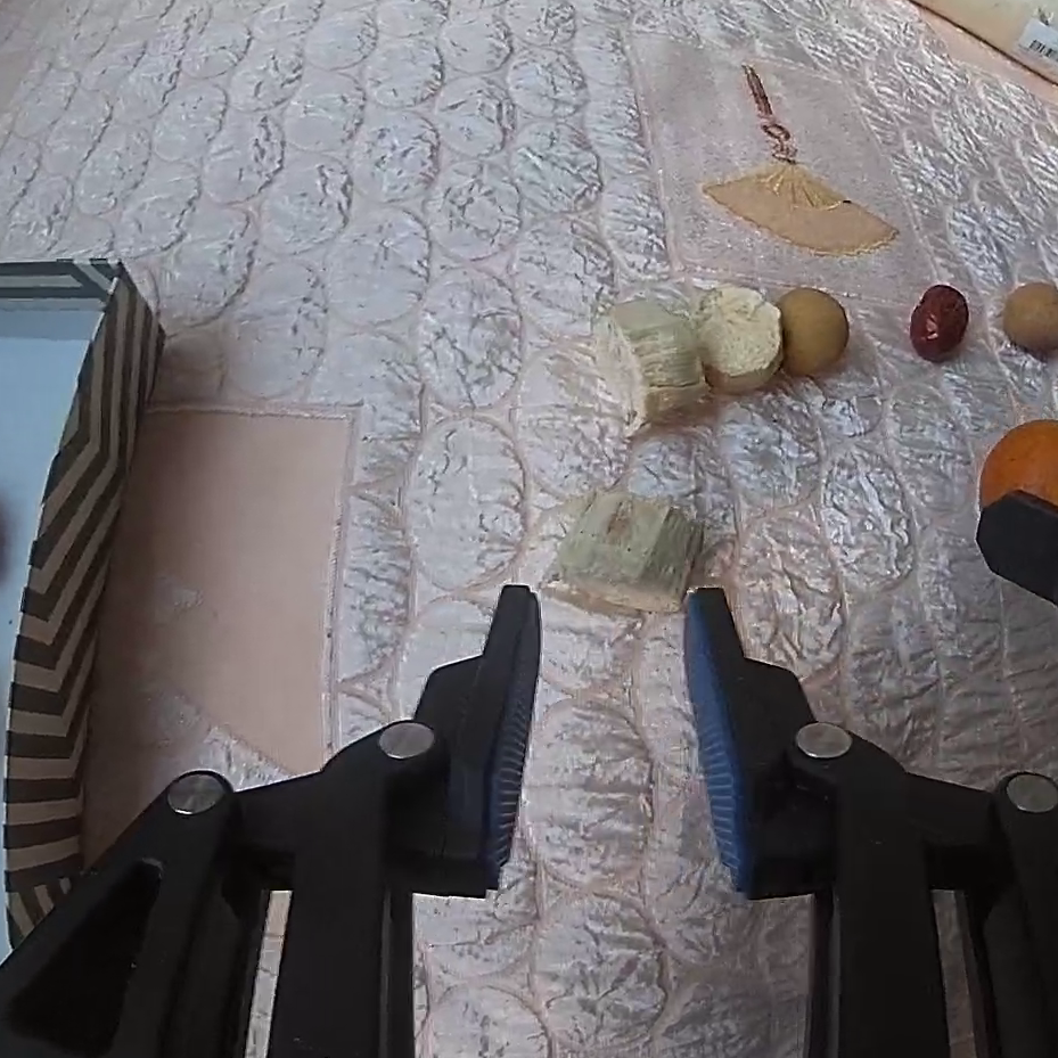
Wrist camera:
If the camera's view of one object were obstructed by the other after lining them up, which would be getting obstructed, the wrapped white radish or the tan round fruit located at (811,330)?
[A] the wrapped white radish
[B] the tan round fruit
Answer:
[A]
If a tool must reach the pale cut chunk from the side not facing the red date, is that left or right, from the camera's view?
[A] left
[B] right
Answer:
[A]
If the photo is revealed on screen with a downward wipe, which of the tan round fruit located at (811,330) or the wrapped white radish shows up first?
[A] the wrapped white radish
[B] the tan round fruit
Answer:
[A]
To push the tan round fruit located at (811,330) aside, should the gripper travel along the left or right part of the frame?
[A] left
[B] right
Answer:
[B]
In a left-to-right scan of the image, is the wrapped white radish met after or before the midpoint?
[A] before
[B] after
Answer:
[B]
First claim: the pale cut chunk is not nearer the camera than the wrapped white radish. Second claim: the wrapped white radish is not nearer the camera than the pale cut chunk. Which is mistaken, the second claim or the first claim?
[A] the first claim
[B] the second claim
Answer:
[A]
